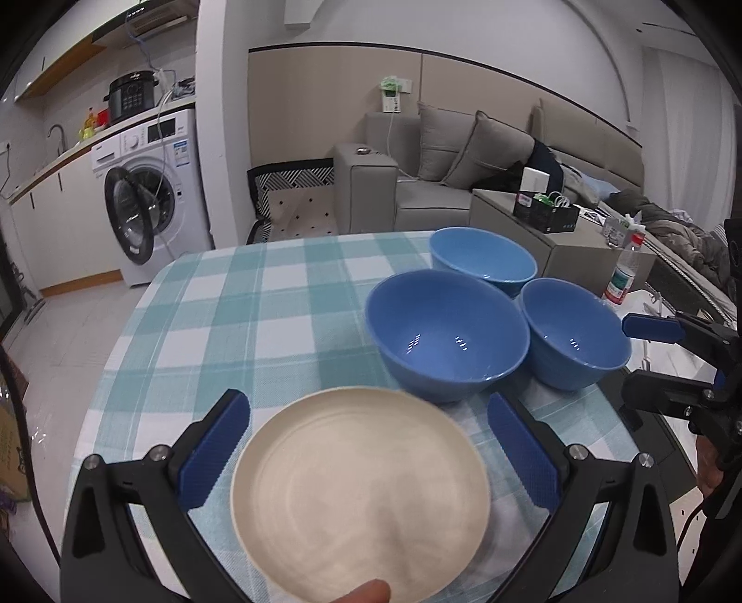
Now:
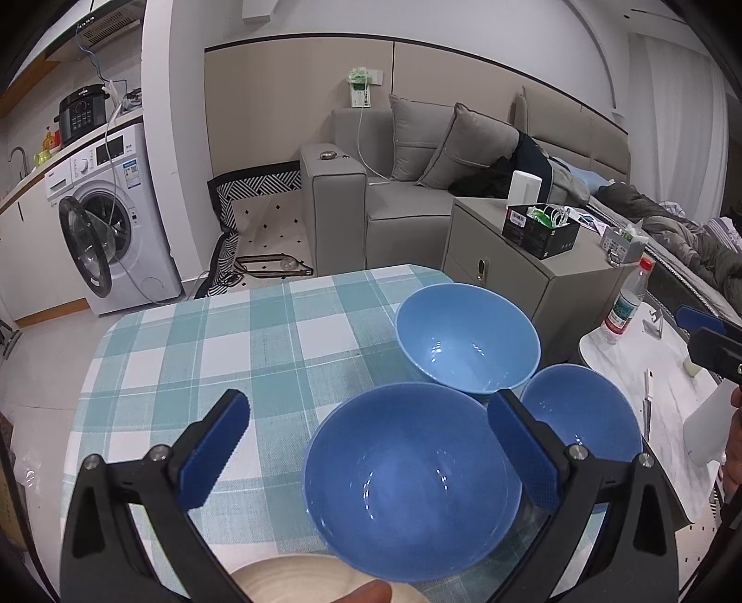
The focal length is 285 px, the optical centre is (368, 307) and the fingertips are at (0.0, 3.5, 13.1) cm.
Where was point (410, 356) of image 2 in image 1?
[444, 260]
